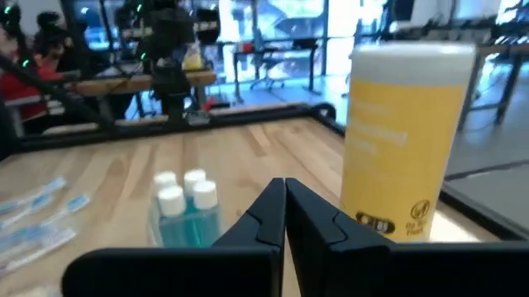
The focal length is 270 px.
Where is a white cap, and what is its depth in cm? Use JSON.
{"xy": [204, 189], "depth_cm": 26.0}
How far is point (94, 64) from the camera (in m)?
1.674
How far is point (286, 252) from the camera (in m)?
0.313
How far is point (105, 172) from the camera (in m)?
0.492
